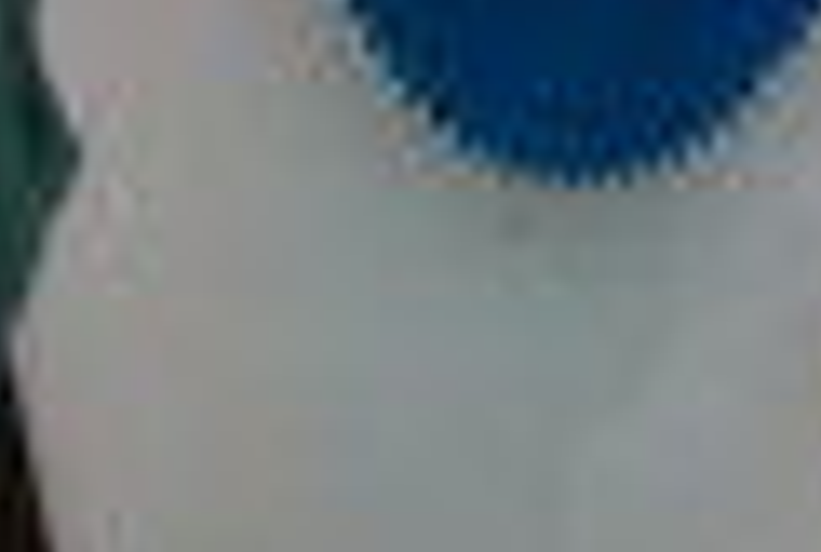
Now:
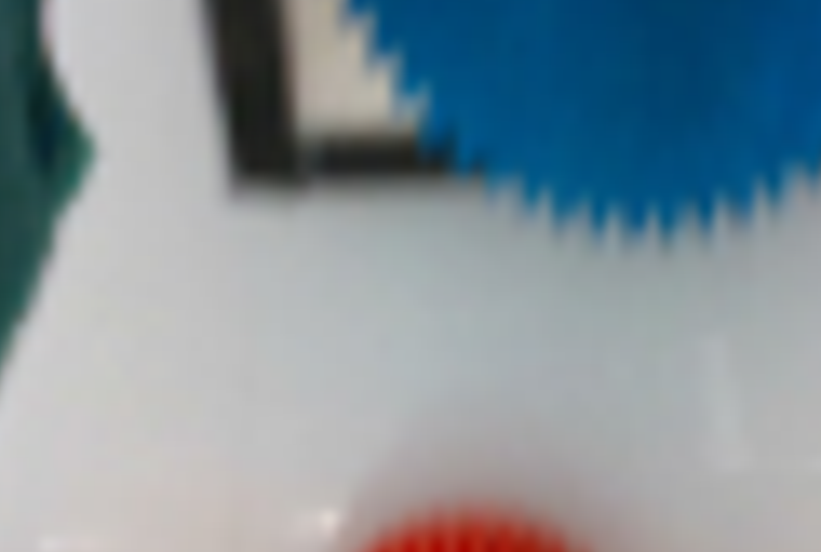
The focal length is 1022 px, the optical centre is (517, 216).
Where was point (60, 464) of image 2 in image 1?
out of view
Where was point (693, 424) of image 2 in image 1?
out of view
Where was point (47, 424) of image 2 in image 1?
out of view
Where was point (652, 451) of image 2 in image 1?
out of view
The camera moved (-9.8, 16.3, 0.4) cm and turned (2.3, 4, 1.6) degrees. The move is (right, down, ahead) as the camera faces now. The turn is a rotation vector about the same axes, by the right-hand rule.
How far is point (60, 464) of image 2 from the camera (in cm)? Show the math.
Same point in image 1: out of view, so can't triangulate
Depth: about 34.8 cm
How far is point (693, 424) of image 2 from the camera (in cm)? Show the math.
Same point in image 1: out of view, so can't triangulate
Depth: about 32.4 cm
